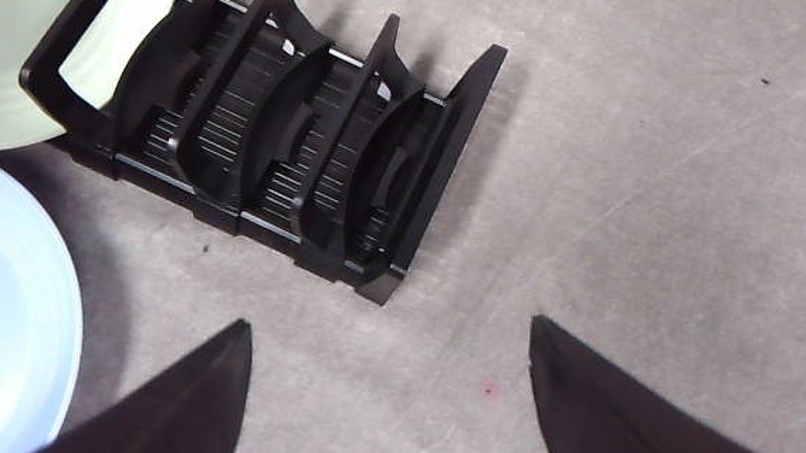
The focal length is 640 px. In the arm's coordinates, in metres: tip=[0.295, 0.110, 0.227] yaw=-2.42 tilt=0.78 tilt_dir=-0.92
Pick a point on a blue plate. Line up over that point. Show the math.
Blue plate: pixel (2, 287)
Going straight down, the gripper lands at: (357, 411)
Gap right in the image ≈ -0.170 m
Gap up in the image ≈ 0.052 m
Image right, in the arm's axes = (cos(yaw), sin(yaw)) = (cos(-2.42), sin(-2.42)) = (-0.751, -0.661)
Image up, in the arm's axes = (-sin(yaw), cos(yaw)) = (0.661, -0.751)
Move = gap right · image right + gap up · image up = -0.170 · (-0.751, -0.661) + 0.052 · (0.661, -0.751) = (0.162, 0.073) m
Target = tip + move = (0.295, 0.110) + (0.162, 0.073) = (0.457, 0.183) m
Distance to move = √(0.162² + 0.073²) = 0.178 m
Already lined up (within 0.02 m)? 0.178 ≥ 0.02, so no
